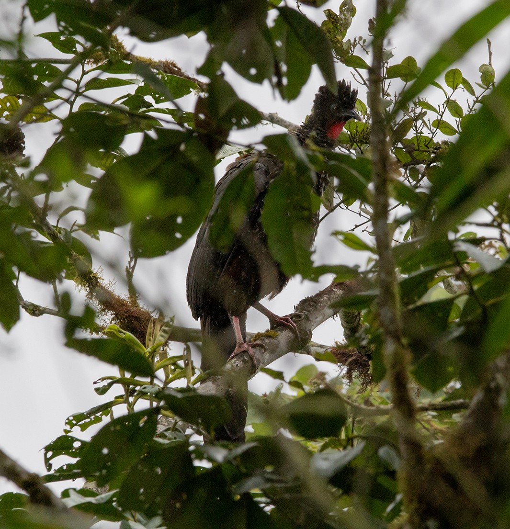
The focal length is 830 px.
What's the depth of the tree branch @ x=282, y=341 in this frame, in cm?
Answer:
Roughly 149.0 centimetres.
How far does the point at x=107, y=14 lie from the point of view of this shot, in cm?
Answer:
Roughly 79.1 centimetres.
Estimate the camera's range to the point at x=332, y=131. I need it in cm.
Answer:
Roughly 170.2 centimetres.
